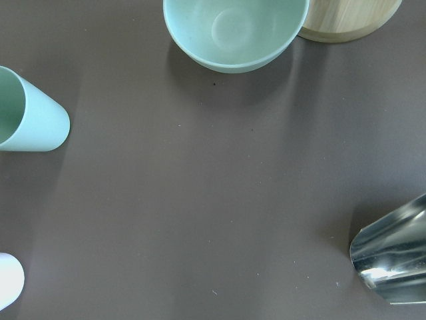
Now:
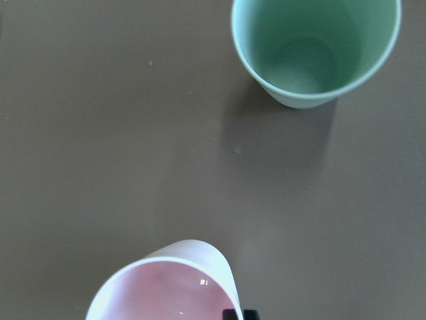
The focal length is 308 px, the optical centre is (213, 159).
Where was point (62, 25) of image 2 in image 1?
out of view
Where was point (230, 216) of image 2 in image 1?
out of view
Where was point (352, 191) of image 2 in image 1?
[68, 205]
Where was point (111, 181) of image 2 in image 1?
out of view
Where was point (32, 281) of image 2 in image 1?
out of view
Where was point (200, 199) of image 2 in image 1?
out of view
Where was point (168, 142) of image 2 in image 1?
out of view
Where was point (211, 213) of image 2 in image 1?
out of view
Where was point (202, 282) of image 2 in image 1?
out of view
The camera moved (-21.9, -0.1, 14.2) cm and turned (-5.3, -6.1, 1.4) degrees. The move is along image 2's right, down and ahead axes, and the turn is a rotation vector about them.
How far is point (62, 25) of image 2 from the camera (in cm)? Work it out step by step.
In image 1: out of view, so can't triangulate
Depth ≈ 27.5 cm
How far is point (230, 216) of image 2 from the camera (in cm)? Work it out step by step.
In image 1: out of view, so can't triangulate
Depth ≈ 23.5 cm
